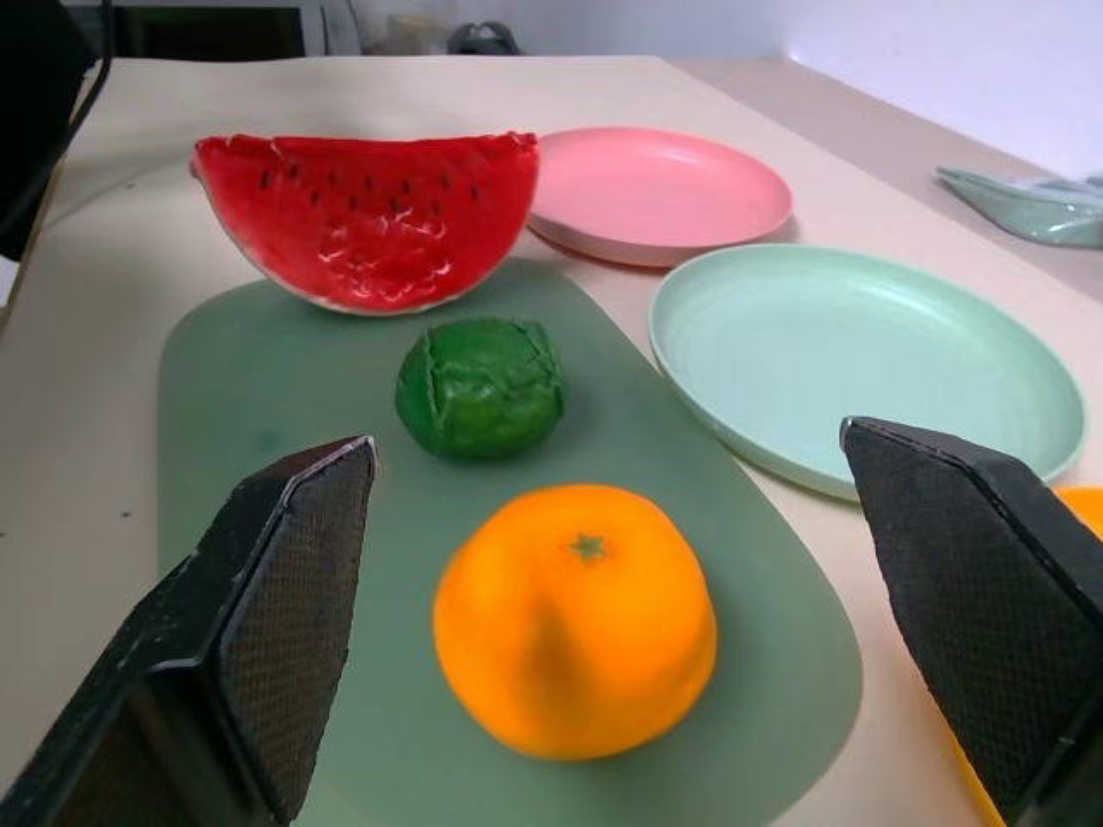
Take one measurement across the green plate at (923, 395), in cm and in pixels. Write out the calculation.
Real size ≈ 18.7 cm
Opposite edges: (650, 318), (1081, 441)
Apparent size = sqrt((1081 - 650)^2 + (441 - 318)^2) = 448 px
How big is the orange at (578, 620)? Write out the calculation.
Real size ≈ 7.1 cm
Opposite edges: (441, 666), (703, 579)
Apparent size = sqrt((703 - 441)^2 + (666 - 579)^2) = 276 px
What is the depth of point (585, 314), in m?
0.35
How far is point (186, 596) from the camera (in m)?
0.06
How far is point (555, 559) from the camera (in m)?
0.17
